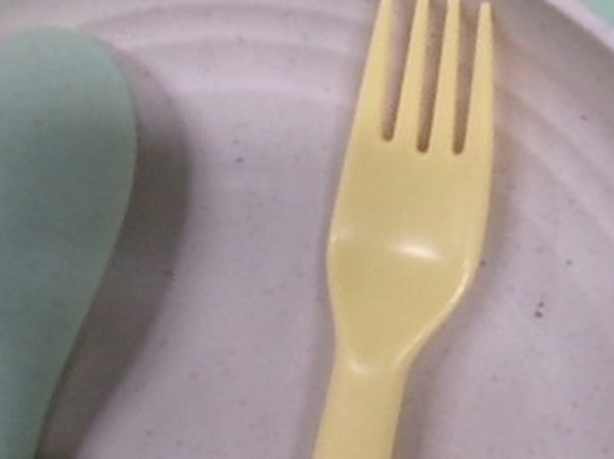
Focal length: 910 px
[INFO] camera-to-grey-green spoon seen at [10, 279] distance: 14.9 cm
[INFO] measured depth of the pale-yellow fork seen at [397, 300]: 14.3 cm
[INFO] the point at [495, 256] depth from viewpoint: 15.3 cm
[INFO] distance from the point at [319, 153] to the grey-green spoon seen at [10, 279]: 5.4 cm
[INFO] the point at [387, 272] depth value: 14.4 cm
[INFO] Euclidean the point at [441, 275]–the pale-yellow fork seen at [397, 300]: 0.8 cm
[INFO] Euclidean distance the point at [26, 118] to the point at [359, 359]: 6.5 cm
[INFO] the point at [319, 153] z-depth: 15.8 cm
